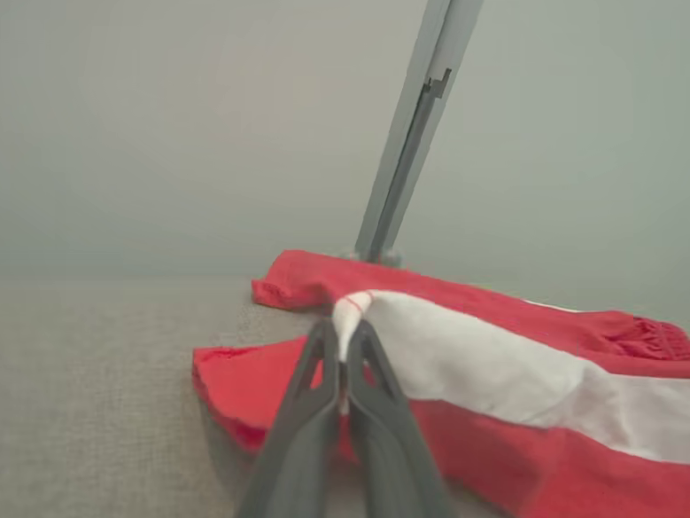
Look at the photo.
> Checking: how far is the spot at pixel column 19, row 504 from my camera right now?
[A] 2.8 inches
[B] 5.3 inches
[B]
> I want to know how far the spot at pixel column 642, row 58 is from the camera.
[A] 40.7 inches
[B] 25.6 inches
[B]
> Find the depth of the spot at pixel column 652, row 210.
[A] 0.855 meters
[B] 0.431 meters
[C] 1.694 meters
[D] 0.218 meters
[A]
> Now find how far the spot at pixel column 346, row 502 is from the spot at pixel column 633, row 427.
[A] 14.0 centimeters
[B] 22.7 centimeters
[A]
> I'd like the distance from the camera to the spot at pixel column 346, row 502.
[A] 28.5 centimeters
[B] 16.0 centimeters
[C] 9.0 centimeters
[B]
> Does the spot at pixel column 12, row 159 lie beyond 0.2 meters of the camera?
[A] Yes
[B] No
[A]
